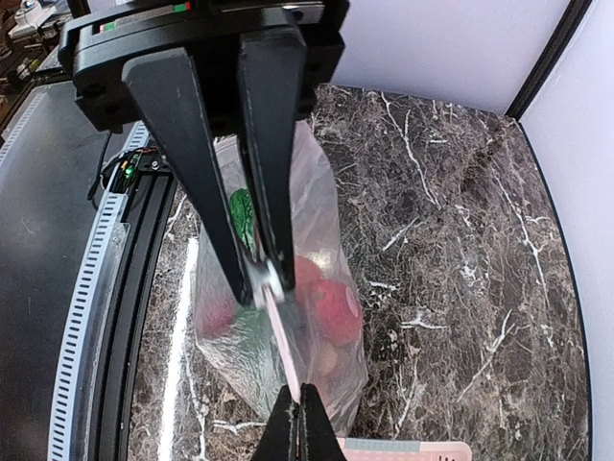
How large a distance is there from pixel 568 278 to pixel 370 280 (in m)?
0.393

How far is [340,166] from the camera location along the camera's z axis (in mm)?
530

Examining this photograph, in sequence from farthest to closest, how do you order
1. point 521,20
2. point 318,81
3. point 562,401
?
point 521,20
point 562,401
point 318,81

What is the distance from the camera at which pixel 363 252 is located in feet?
1.513

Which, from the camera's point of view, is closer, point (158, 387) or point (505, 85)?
point (158, 387)

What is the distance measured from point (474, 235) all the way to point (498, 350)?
187 millimetres

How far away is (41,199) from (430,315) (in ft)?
2.214

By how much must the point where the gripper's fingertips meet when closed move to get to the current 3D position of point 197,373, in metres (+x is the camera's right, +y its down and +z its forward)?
(-0.126, 0.125, 0.278)

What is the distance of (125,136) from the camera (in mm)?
543

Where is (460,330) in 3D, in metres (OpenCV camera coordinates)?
(0.230, 0.140, 0.411)

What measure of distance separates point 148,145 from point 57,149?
21.8 cm

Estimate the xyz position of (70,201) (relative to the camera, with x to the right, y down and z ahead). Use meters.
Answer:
(-0.393, -0.052, 0.472)

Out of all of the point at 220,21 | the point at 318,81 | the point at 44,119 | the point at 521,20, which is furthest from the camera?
the point at 44,119

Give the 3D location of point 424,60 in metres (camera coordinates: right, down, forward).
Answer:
(0.269, -0.363, 0.600)

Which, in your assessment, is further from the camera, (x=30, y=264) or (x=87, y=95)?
(x=30, y=264)

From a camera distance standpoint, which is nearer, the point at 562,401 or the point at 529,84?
the point at 562,401

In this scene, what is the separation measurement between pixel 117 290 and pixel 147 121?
1.343 ft

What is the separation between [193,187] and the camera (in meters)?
0.086

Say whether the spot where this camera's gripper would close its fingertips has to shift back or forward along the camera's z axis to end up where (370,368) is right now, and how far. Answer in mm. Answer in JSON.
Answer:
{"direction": "forward", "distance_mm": 293}

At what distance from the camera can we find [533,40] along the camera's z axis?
19.69 inches

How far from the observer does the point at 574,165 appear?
488 millimetres

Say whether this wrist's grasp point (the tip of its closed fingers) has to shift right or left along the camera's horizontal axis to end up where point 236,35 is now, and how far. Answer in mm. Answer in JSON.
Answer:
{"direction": "left", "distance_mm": 18}

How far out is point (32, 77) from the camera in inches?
25.97

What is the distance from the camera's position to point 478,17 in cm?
49.1

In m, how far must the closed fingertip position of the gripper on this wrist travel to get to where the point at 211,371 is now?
0.324

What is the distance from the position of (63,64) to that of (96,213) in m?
0.459

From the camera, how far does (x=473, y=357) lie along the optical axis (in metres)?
0.393
